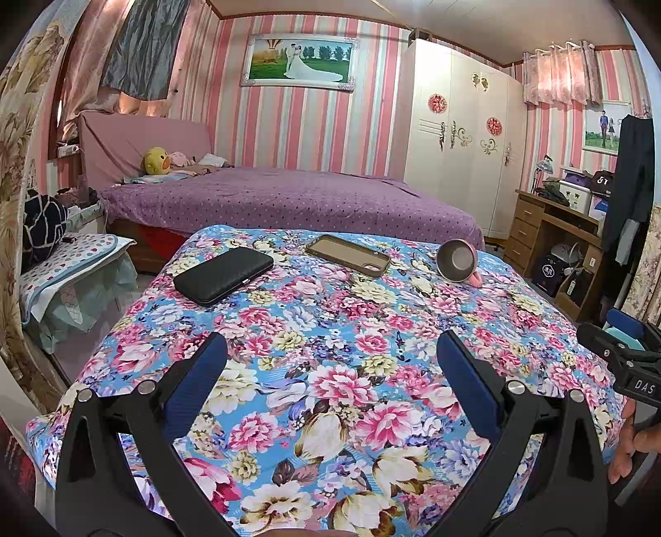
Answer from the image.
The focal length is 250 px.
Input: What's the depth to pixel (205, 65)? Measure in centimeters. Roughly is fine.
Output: 207cm
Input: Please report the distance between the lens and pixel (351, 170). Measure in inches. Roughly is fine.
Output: 113in
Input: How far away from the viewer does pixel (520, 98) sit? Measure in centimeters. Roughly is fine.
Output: 193cm
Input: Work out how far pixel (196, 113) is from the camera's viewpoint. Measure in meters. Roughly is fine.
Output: 2.27m
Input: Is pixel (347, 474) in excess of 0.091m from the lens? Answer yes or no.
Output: Yes
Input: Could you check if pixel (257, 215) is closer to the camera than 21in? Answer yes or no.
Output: No
